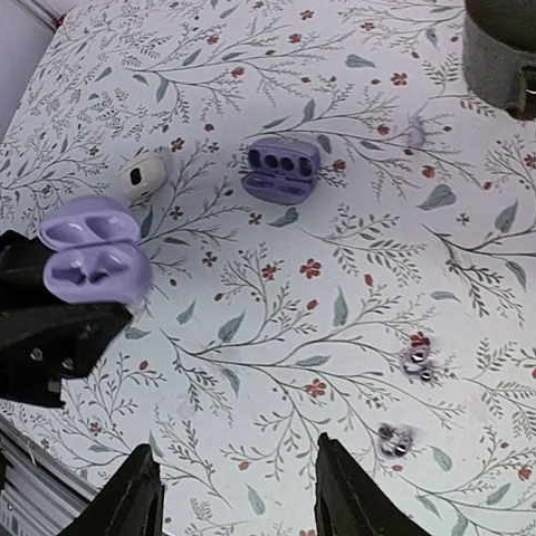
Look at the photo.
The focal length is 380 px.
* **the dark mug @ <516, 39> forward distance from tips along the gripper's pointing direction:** 21.6 cm.
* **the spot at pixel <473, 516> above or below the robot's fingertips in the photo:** Below.
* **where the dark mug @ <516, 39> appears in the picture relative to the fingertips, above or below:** Above.
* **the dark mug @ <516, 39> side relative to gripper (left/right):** Right.
